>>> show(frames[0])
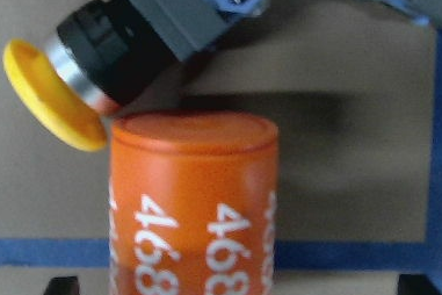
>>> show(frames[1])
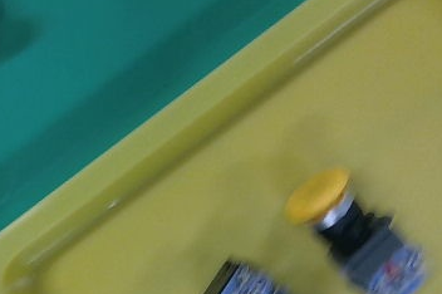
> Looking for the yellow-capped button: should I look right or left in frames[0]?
left
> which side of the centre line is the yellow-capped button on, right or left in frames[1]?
right
